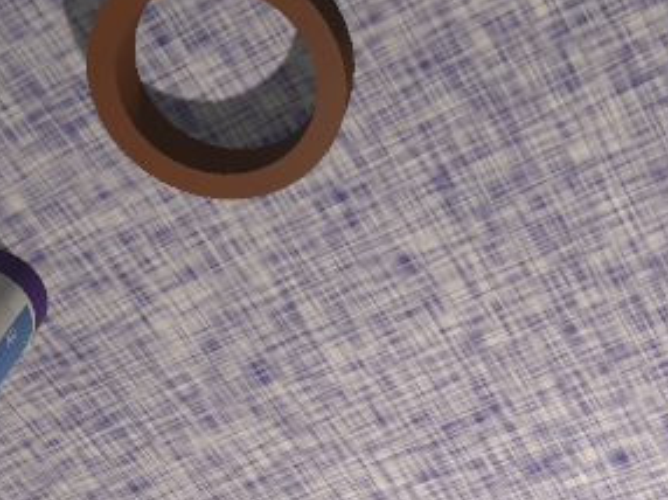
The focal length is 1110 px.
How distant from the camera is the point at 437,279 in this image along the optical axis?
0.47 meters

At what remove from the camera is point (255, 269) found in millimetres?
482

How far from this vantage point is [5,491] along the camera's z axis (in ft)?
1.85

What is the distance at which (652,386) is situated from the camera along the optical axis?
483 mm

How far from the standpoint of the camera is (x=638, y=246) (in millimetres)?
450
